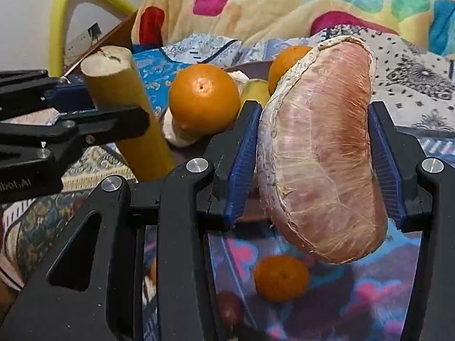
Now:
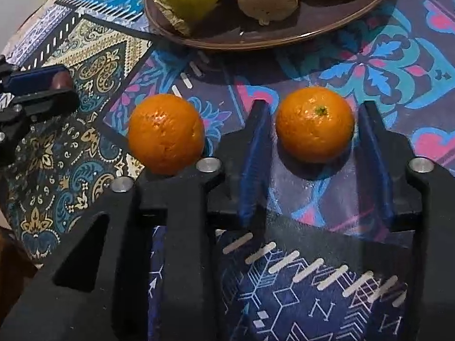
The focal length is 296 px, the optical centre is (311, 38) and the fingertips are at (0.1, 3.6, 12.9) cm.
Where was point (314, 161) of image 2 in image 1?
[280, 301]
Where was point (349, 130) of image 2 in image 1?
[305, 286]
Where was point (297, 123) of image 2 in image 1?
[268, 281]
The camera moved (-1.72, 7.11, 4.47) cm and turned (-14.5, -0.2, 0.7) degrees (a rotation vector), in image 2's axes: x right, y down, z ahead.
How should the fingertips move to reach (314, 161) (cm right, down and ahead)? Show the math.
Match in image 1: (280, 301)
Lens distortion: too large to triangulate
Depth ≈ 11.3 cm
Right of the camera ≈ 0.1 cm
Down from the camera ≈ 5.0 cm
Offset = (right, down, depth) - fingertips = (0.1, 5.0, 11.3) - (0.1, 3.6, 12.9) = (0.0, 1.4, -1.6) cm
Between the fingers? yes
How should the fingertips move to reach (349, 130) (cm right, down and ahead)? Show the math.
Match in image 1: (305, 286)
Lens distortion: too large to triangulate
Depth ≈ 11.5 cm
Right of the camera ≈ 1.6 cm
Down from the camera ≈ 3.7 cm
Offset = (right, down, depth) - fingertips = (1.6, 3.7, 11.5) - (0.1, 3.6, 12.9) = (1.5, 0.1, -1.4) cm
Between the fingers? yes
